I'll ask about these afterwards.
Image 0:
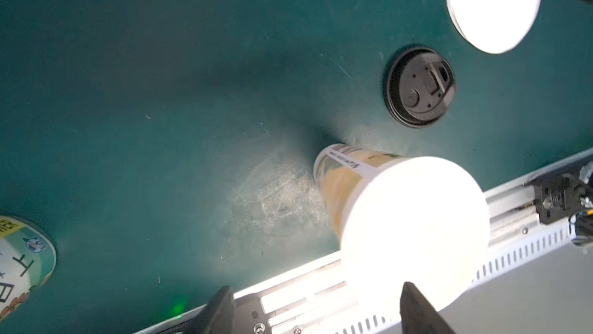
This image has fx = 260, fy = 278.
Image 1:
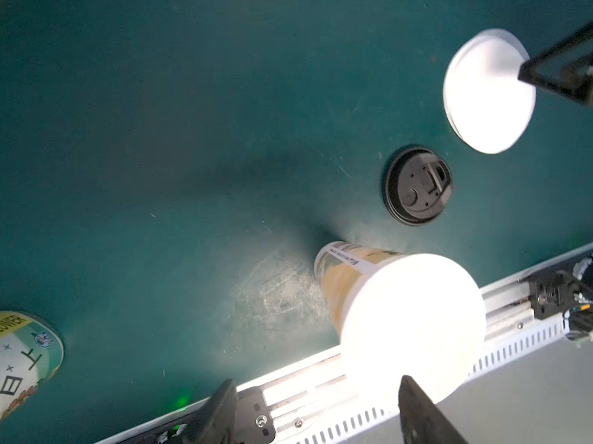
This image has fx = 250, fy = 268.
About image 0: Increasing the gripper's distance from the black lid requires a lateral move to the left.
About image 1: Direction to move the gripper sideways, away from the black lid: left.
